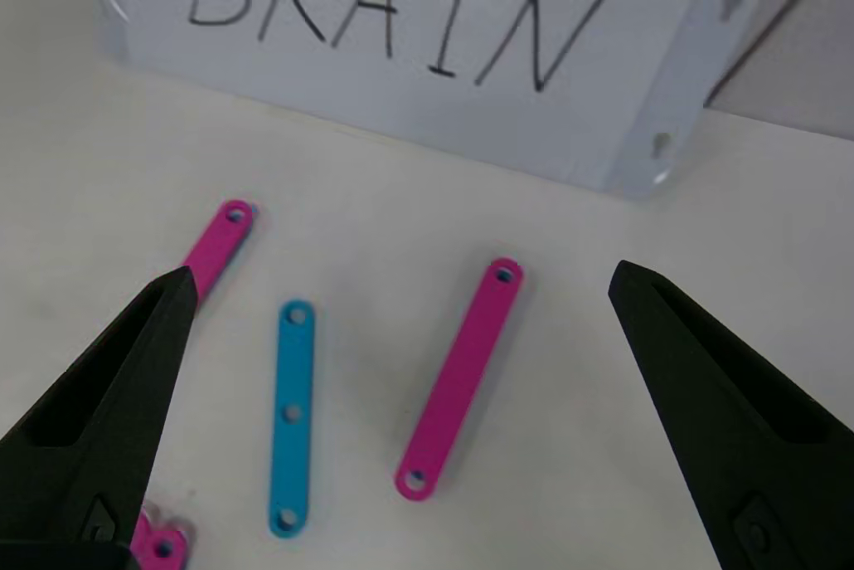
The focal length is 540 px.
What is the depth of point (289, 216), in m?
0.32
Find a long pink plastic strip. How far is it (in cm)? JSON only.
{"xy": [455, 387], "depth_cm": 26.7}
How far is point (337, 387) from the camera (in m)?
0.28
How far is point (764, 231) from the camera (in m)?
0.30
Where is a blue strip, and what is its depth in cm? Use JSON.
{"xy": [289, 467], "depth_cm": 26.4}
